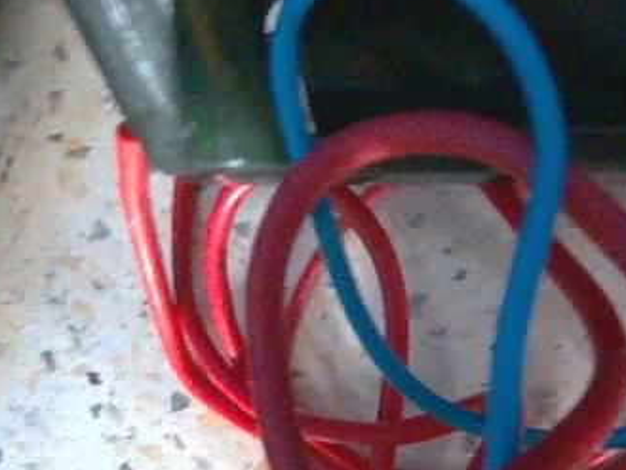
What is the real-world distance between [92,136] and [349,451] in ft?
0.179

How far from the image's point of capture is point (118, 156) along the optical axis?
0.100m

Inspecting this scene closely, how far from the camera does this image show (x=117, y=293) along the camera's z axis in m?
0.103

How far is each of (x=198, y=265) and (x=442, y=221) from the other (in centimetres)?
3.3

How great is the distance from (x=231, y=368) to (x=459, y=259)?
3.3 centimetres

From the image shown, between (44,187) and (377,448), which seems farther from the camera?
(44,187)

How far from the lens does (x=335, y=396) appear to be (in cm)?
9.5

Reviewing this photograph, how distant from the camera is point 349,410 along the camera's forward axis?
0.310 ft

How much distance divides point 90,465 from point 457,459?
0.169ft

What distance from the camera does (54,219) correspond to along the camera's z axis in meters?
0.106

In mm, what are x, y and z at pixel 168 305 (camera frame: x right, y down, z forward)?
(-19, 9, 99)

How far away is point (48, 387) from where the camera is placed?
0.106 meters

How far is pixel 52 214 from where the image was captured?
0.106m

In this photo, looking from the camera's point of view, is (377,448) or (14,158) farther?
(14,158)

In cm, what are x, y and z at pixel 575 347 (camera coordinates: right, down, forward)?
(3.2, 1.4, 8.7)

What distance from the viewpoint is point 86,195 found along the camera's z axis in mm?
105
